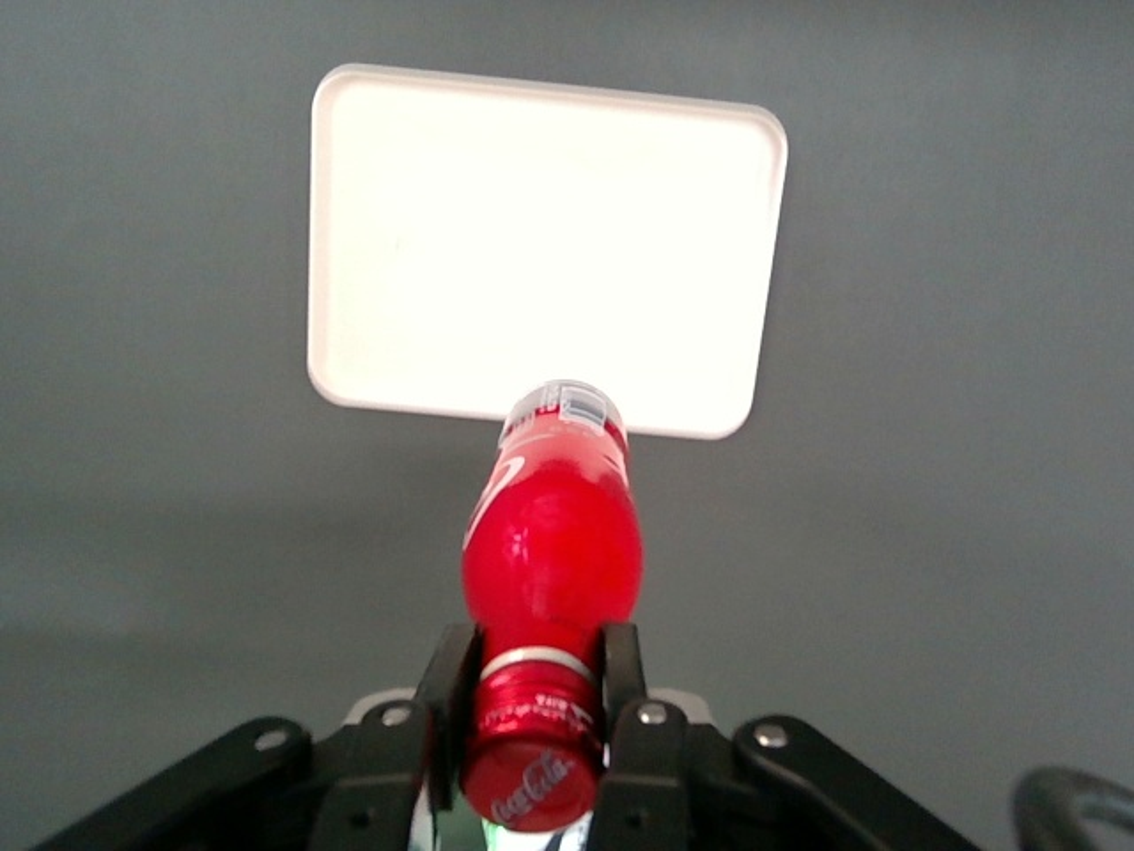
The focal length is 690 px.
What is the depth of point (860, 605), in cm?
64.4
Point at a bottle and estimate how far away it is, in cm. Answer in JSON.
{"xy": [553, 539], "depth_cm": 16.0}
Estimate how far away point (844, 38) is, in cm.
54.0
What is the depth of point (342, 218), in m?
0.56
